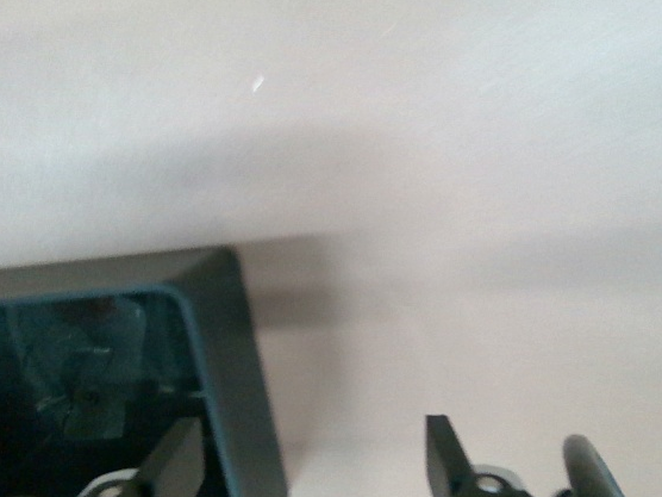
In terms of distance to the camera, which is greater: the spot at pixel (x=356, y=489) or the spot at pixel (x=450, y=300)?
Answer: The spot at pixel (x=356, y=489).
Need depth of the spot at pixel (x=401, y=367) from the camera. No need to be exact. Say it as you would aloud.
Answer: Thirty-three centimetres.
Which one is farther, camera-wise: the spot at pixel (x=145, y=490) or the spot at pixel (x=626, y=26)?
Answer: The spot at pixel (x=626, y=26).
